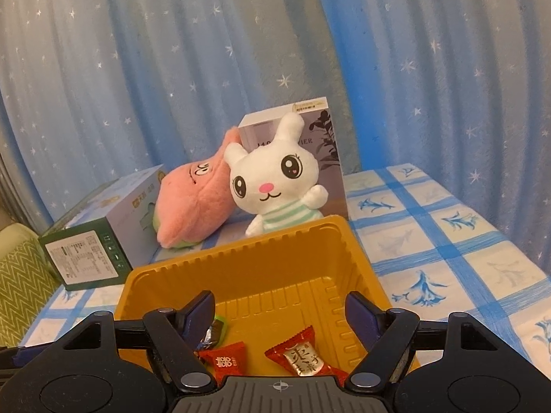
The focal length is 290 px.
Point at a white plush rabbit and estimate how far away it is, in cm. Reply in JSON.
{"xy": [273, 180], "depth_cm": 34.9}
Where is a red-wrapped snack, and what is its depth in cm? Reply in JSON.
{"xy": [297, 355], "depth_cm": 23.5}
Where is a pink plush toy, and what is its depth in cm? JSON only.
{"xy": [195, 202], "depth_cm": 45.0}
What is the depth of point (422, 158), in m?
0.585
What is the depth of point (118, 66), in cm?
60.5
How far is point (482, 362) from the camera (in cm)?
5.4
